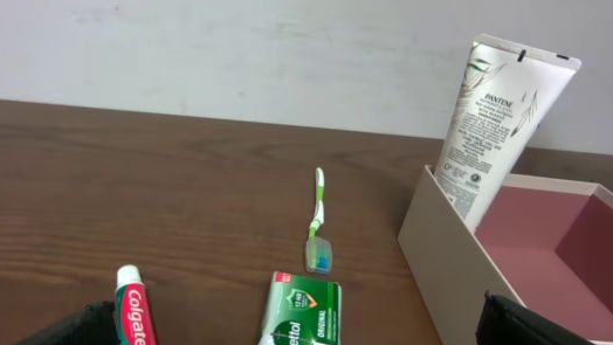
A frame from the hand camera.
Does the point at (137, 322) appear closer to the camera than the point at (401, 55) in this picture?
1) No 2) Yes
2
Give the 3D distance separating the point at (174, 254) and the point at (76, 90).
1) 693 mm 2) 2384 mm 3) 374 mm 4) 1286 mm
3
What's the camera's distance to the point at (174, 254)?
1) 336 mm 2) 699 mm
1
Which of these two is further from the camera: the point at (76, 90), the point at (110, 285)?
1) the point at (76, 90) 2) the point at (110, 285)
1
Report the depth value at the point at (252, 137).
1) 976 mm 2) 570 mm
2
quick q: the point at (562, 9) under 260 mm from the cam?
1) No 2) Yes
1
what's the real distance the point at (401, 55) to the point at (137, 322)
1) 312 mm 2) 513 mm
2
